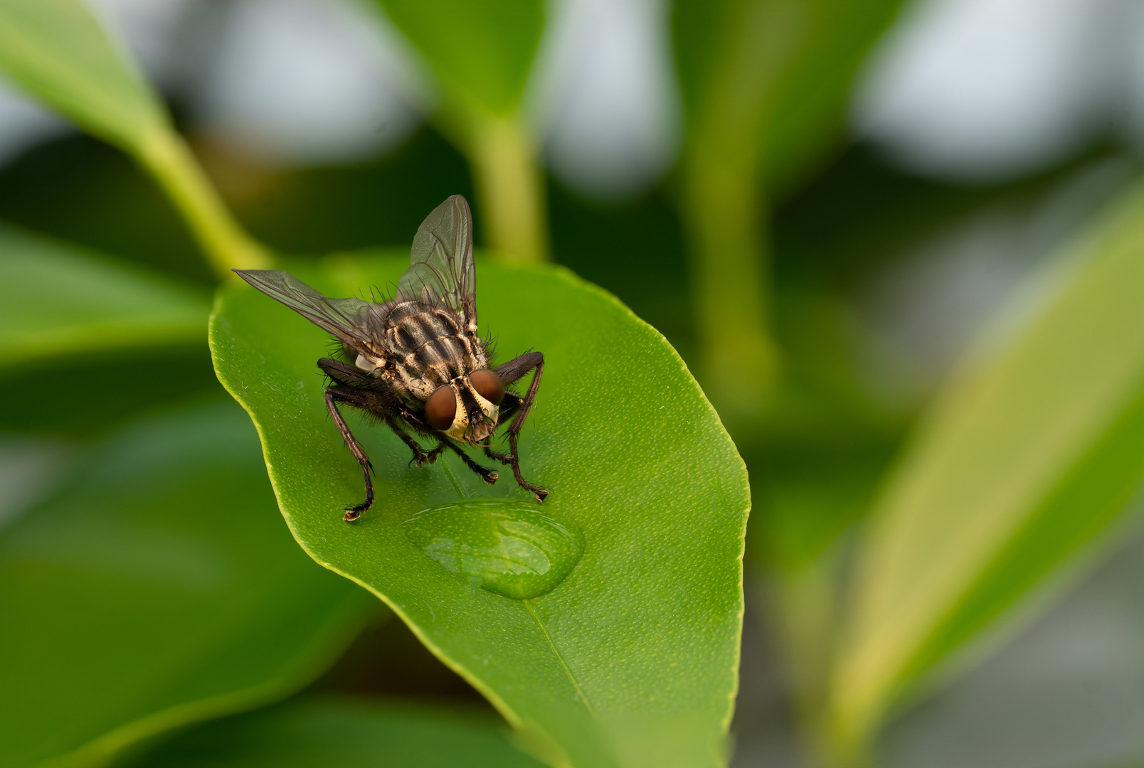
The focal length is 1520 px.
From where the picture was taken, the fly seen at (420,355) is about 5.3 cm away.
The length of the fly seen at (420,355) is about 1.2 cm.
